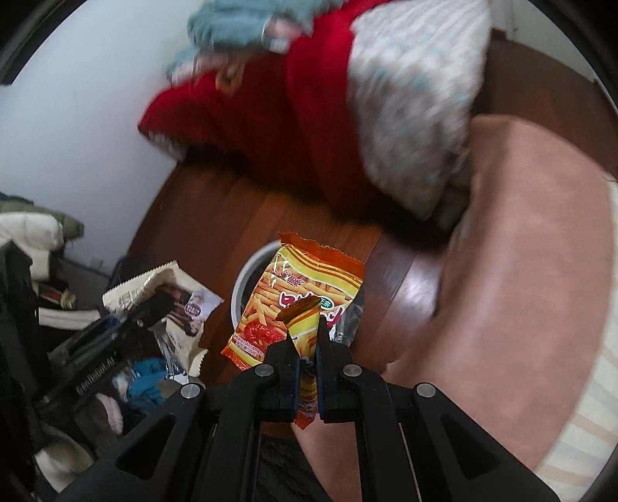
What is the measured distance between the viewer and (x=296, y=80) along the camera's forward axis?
0.368 metres

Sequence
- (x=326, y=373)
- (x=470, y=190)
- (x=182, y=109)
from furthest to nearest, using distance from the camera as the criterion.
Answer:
(x=182, y=109)
(x=470, y=190)
(x=326, y=373)

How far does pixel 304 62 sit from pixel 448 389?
541 millimetres

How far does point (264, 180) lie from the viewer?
0.986 meters

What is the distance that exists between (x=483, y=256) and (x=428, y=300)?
0.440 metres

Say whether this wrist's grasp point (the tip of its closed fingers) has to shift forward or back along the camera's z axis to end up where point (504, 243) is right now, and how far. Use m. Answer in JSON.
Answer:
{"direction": "forward", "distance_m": 0.051}

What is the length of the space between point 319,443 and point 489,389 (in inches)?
8.29

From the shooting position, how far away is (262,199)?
0.953 metres

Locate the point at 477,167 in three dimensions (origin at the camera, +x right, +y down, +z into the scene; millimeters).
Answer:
(289, -160, 303)

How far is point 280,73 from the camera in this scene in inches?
14.92

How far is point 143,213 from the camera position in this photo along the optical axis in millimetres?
1304

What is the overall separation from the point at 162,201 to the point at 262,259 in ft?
4.193

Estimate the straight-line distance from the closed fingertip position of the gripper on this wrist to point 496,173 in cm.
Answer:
30.3

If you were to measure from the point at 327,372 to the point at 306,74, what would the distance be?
48.0 centimetres

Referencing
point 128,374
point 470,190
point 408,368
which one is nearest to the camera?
point 408,368

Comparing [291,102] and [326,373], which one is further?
[291,102]

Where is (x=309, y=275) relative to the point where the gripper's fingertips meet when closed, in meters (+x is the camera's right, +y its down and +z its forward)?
(0.001, -0.028, 0.026)

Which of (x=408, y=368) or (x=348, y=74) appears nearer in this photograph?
(x=408, y=368)

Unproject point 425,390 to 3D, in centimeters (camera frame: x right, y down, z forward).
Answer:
(4.1, 4.5, 6.7)

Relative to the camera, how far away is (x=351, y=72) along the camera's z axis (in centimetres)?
31.1

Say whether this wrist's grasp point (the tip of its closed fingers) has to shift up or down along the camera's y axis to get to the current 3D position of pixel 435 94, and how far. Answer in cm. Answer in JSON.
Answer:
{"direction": "up", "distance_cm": 28.8}

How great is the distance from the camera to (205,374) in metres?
0.802

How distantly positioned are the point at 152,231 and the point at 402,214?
4.703 ft

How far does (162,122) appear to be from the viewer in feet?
3.032

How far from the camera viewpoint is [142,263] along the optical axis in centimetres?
124.6

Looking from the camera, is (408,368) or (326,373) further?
(408,368)

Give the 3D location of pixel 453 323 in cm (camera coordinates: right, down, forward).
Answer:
(14.0, 5.8, 19.1)
